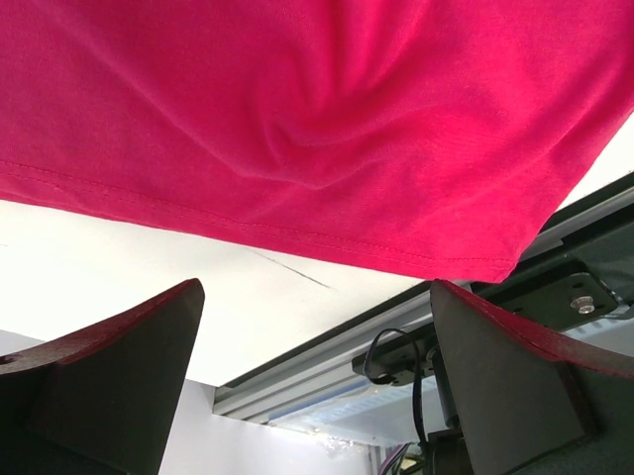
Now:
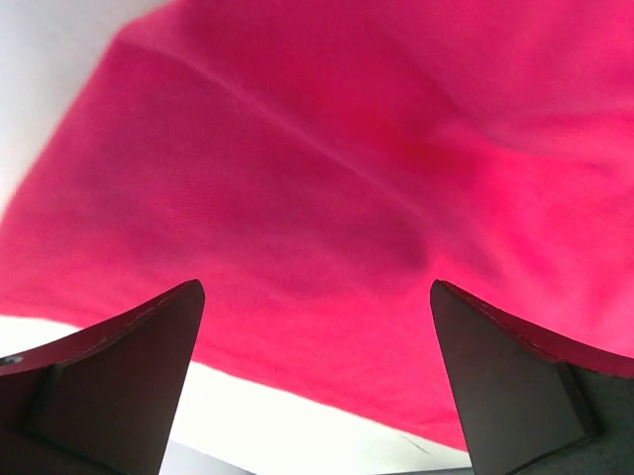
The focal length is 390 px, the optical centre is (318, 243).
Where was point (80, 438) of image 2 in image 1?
on the gripper
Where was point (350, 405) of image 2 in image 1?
[147, 206]
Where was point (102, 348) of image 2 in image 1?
on the gripper
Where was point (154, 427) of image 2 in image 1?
on the gripper
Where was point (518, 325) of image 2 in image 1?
on the gripper
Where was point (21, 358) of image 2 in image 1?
on the gripper
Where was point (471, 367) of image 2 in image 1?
on the gripper
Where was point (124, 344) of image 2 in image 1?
on the gripper
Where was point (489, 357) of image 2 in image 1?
on the gripper
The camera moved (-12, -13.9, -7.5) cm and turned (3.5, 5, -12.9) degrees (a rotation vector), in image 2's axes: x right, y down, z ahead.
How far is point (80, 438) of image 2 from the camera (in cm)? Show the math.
In image 1: it moves with the camera, so can't triangulate
Estimated depth ≈ 7.5 cm
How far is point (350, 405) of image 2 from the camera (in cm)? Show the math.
In image 1: (147, 206)
Lens distortion: small
With the camera's turn undone = (147, 206) rotated by (-3.5, -5, 12.9) degrees = (117, 186)
Parallax in x = 117 − 350 = -233 px
Pixels from centre = 117 − 318 = -201 px
Depth = (focal length × move right − pixels from centre × move ahead) ÷ parallax = (390 × (-12) − (-201) × (-7.5)) ÷ (-233) = (-4680 − 1507.5) ÷ (-233) = -6187.5 ÷ (-233) = 26.6 cm
